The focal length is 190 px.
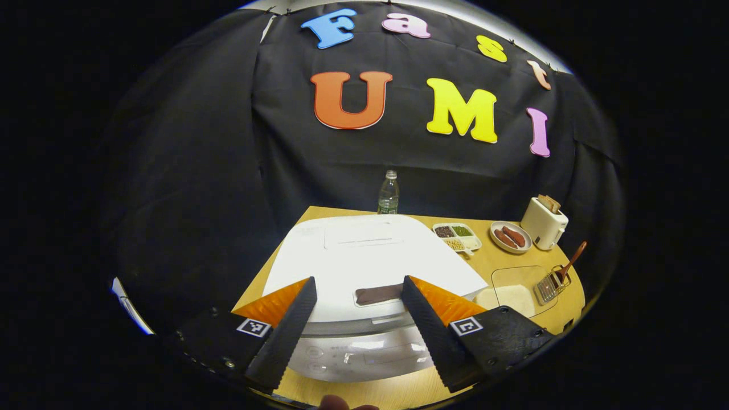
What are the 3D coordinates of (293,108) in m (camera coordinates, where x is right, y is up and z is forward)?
(-0.262, 0.415, 0.532)

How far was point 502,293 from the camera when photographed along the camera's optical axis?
0.268m

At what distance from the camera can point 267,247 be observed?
0.701 meters

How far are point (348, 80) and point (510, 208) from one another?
0.946 metres

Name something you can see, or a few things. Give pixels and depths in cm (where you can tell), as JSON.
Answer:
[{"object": "rice cooker", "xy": [364, 267]}, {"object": "dark release button", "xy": [379, 294], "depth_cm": 13.9}]

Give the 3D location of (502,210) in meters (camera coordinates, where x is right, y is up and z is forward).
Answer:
(0.653, -0.013, 0.682)

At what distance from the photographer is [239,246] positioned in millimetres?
565

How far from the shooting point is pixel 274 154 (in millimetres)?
605

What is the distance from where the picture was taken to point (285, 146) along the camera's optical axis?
58.8 cm

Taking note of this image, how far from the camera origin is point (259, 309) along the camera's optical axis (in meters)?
0.082

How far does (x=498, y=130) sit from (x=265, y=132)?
939mm

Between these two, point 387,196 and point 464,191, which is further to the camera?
point 464,191

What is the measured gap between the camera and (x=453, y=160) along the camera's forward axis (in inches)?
23.95

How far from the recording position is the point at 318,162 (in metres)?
0.618

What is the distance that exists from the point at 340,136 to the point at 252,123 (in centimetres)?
36.2

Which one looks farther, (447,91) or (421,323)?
(447,91)

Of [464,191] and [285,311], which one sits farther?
[464,191]

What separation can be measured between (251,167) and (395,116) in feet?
1.874
